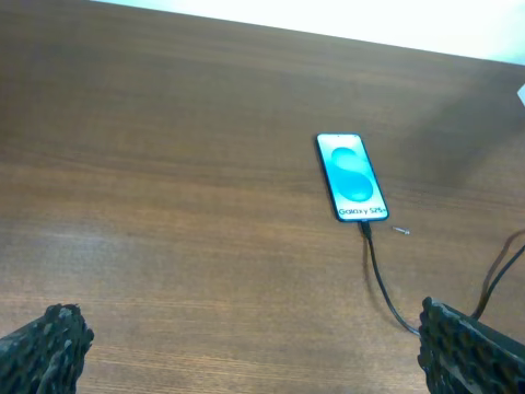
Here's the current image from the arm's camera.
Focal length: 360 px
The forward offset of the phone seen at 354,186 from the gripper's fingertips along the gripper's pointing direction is 39.4 cm.
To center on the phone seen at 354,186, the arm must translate right.
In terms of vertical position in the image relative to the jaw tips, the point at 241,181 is further up.
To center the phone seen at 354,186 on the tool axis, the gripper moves 14.0 cm to the right and 13.8 cm down.
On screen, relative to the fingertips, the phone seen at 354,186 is higher.
